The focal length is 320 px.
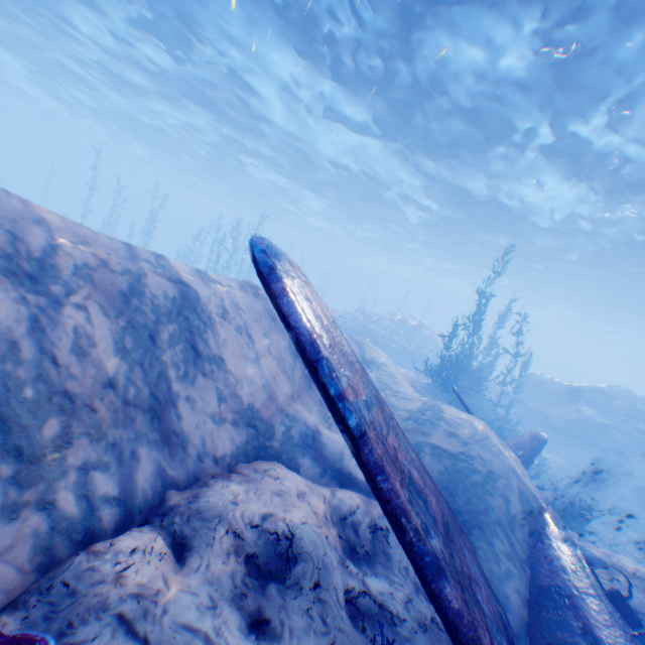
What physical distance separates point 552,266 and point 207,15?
29.3m

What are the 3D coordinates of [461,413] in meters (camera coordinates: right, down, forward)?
(3.33, 2.19, 7.75)

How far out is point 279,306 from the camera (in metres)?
2.99

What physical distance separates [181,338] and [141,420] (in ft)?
4.18

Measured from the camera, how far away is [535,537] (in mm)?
5828

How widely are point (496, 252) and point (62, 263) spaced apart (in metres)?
32.3

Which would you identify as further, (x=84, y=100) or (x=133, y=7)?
(x=84, y=100)

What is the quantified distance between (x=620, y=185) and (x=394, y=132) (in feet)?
34.3

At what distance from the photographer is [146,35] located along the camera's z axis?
1641 centimetres

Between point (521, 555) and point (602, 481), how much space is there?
14413 millimetres

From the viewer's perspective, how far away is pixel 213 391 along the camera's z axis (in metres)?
4.68

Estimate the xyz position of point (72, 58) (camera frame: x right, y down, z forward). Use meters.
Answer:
(-17.40, -18.31, 22.41)

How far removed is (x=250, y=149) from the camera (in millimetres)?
26859

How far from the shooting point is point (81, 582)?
2.52 m

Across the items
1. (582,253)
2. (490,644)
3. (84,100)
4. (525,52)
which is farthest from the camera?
(84,100)

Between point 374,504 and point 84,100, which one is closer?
point 374,504

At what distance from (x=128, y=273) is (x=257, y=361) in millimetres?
2408

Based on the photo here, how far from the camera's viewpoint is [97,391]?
3.45 meters

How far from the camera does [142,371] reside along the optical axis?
12.9ft

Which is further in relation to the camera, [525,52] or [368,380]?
[525,52]

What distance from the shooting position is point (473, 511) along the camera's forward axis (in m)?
5.39

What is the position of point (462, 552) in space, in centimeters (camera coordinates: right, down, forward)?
(174, 287, 402)

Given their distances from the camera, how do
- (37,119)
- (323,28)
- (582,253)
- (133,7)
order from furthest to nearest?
(37,119)
(582,253)
(133,7)
(323,28)
